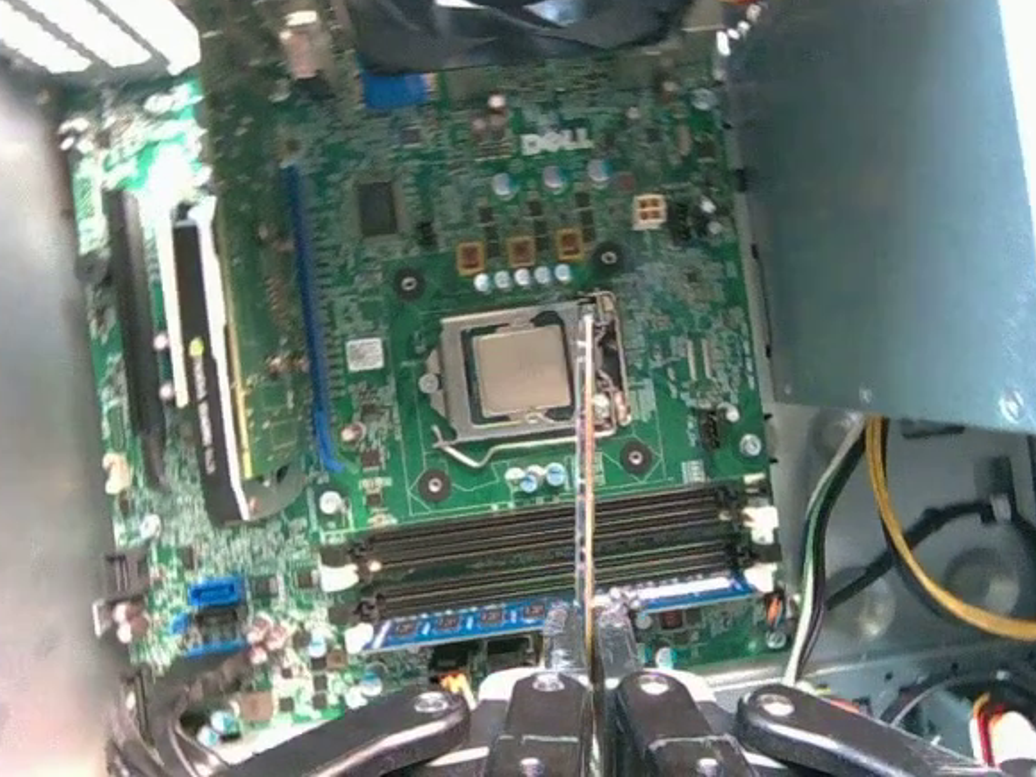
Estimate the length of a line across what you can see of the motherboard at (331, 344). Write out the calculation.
True span ≈ 24.3 cm
Opposite edges: (96, 364), (747, 309)
Apparent span = √((747 - 96)² + (364 - 309)²) = 653 px
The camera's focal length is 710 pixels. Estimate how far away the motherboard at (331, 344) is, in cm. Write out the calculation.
Depth = focal length · true span / apparent span = 710 · 24.3 / 653 = 26.4 cm
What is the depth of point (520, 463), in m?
0.263
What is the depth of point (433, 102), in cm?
26.5
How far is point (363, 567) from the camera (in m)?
0.247
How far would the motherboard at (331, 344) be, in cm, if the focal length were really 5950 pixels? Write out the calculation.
Depth = focal length · true span / apparent span = 5950 · 24.3 / 653 = 221.4 cm
